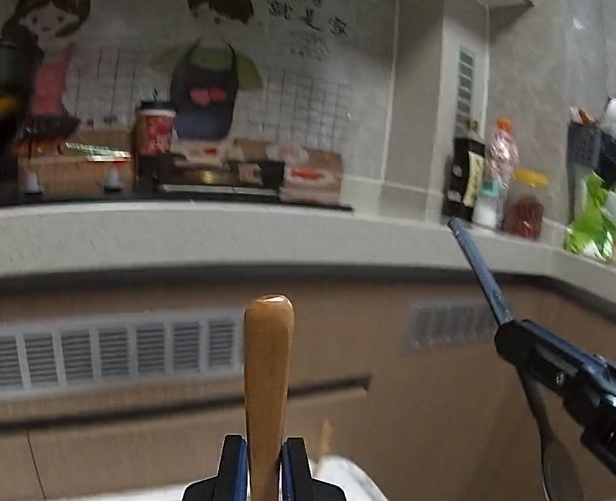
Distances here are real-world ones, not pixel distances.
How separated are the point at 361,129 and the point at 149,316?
905 mm

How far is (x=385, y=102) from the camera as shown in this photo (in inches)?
45.00

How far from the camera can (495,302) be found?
18.8cm

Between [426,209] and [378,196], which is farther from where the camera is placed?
[378,196]

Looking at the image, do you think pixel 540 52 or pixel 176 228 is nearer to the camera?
pixel 176 228

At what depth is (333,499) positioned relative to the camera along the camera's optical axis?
8.8cm

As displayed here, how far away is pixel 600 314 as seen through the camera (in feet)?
1.99

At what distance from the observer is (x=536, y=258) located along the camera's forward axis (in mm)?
656

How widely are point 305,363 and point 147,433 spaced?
20.5 centimetres

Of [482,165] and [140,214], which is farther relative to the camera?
[482,165]

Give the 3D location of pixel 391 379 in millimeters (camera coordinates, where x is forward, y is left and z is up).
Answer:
(565, -124, -181)

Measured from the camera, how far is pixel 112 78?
30.68 inches

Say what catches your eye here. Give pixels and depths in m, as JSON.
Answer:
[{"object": "kitchen counter", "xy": [127, 248], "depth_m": 0.327}, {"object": "wooden handle", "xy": [268, 422], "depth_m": 0.106}]

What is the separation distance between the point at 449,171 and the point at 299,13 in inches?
22.24

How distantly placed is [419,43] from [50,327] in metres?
1.12

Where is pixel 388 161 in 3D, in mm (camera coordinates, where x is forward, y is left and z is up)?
(1168, -235, 264)

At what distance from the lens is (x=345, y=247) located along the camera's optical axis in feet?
1.45

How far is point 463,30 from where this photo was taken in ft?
3.24
